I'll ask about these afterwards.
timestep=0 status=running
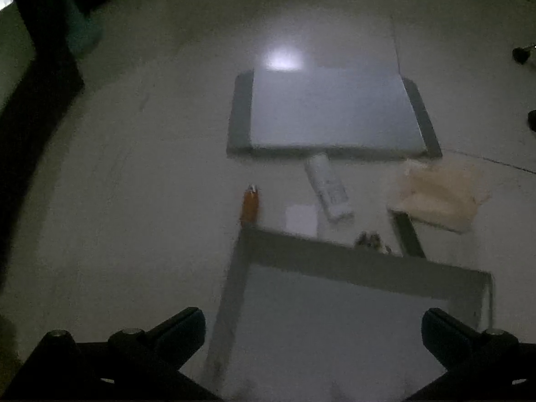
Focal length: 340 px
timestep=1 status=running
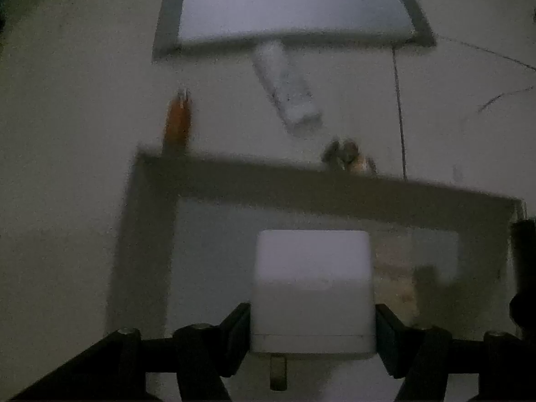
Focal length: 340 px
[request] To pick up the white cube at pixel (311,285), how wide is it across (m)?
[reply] roughly 0.048 m
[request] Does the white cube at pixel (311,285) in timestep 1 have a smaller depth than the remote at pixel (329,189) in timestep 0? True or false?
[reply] true
